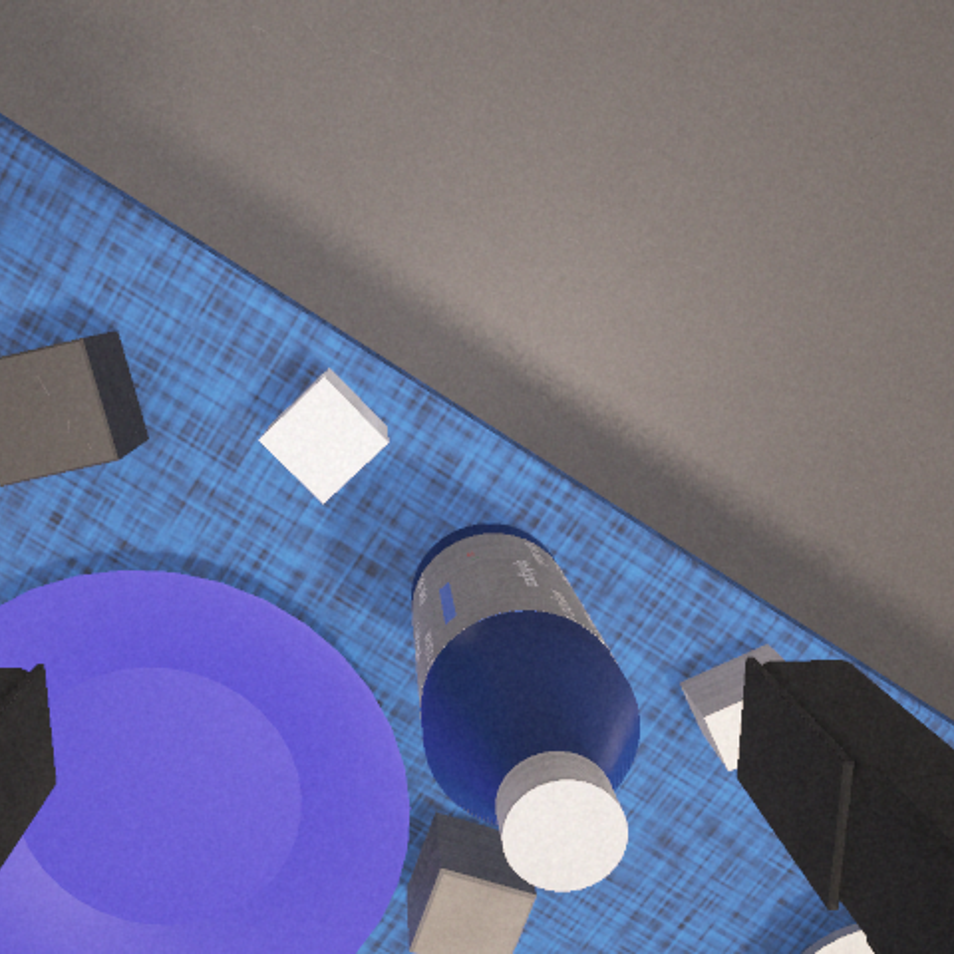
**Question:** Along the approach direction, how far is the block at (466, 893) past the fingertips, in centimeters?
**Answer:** 20.5 cm

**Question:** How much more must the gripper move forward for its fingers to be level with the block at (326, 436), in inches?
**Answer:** 8.3 in

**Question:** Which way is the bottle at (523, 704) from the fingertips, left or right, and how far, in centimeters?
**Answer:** right by 3.5 cm

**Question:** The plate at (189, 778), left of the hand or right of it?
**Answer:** left

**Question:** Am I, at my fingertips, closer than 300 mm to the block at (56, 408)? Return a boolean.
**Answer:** true

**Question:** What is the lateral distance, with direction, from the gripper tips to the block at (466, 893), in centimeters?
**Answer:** right by 3.0 cm

